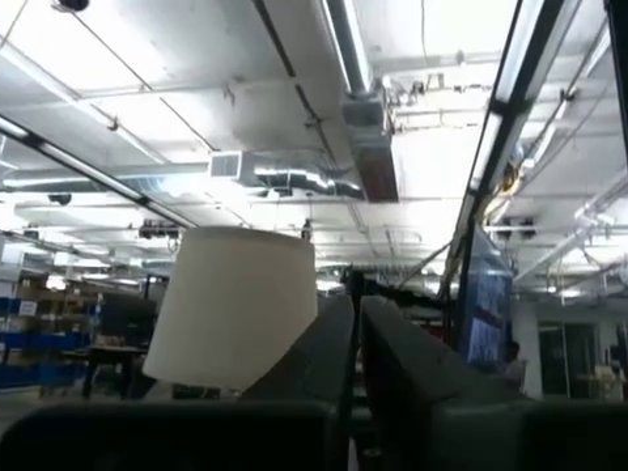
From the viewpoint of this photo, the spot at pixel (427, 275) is 4.92 metres away.
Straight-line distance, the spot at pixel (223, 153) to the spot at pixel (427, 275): 2.67 metres.
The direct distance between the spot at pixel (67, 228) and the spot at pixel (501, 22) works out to 5.01 metres.
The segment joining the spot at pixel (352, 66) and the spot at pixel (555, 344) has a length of 3.69 metres.
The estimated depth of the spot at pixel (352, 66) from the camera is 2.36 metres.
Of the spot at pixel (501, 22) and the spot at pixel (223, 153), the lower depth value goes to the spot at pixel (501, 22).
